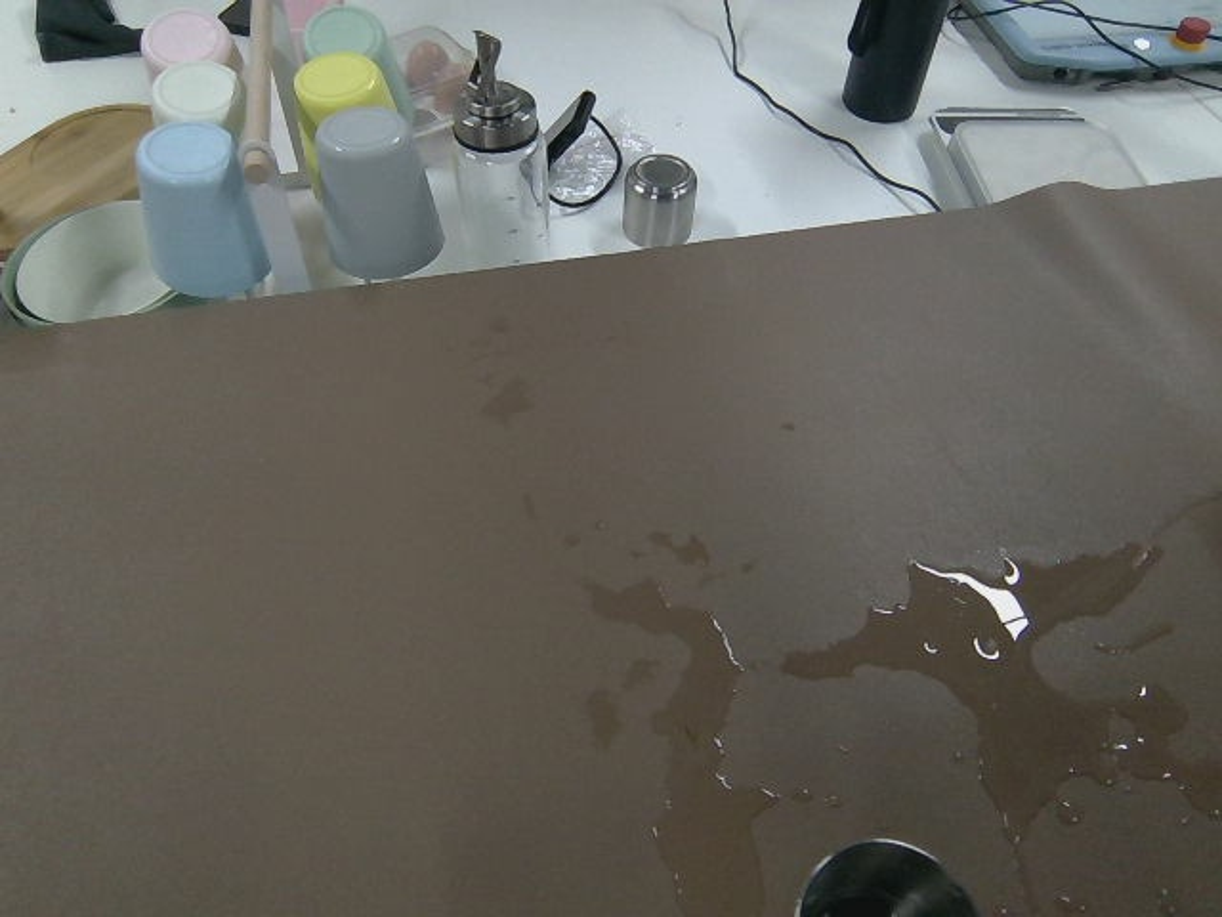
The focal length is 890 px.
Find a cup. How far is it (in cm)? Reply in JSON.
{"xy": [205, 243], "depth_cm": 52.4}
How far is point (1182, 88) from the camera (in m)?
0.890
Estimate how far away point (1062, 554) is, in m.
0.423
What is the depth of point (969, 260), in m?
0.553
